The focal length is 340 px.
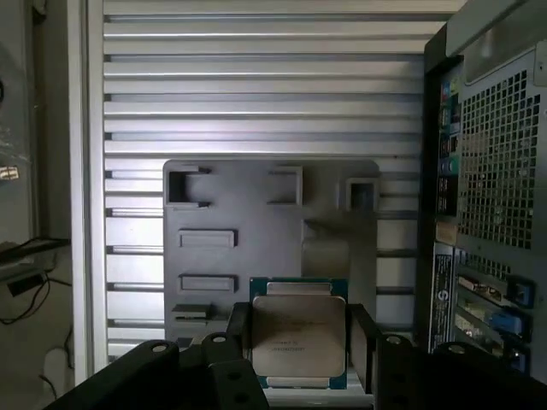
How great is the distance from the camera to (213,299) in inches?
13.45

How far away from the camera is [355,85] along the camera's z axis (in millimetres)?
335

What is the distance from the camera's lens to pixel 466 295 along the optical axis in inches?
11.01

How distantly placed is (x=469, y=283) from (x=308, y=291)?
0.19 m

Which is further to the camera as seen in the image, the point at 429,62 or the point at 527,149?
the point at 429,62

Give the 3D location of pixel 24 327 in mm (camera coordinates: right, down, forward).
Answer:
(-923, 441, 1234)

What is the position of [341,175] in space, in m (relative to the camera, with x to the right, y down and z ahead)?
(0.068, -0.033, 0.334)

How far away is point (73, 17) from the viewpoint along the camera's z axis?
1.113 feet

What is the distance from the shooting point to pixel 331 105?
0.34 metres

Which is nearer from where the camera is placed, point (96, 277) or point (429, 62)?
point (429, 62)

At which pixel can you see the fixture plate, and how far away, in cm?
(257, 231), 33.9 cm

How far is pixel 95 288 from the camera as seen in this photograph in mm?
355

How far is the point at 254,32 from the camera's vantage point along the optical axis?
337 millimetres

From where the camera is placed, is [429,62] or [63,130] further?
[63,130]

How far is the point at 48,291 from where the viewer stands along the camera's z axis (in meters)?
1.22

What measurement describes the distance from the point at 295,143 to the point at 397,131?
0.10 metres

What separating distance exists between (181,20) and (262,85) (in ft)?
0.35

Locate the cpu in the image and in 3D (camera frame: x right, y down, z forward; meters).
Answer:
(297, 334), at (0.010, 0.052, 0.138)

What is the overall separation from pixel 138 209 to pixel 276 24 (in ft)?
0.77
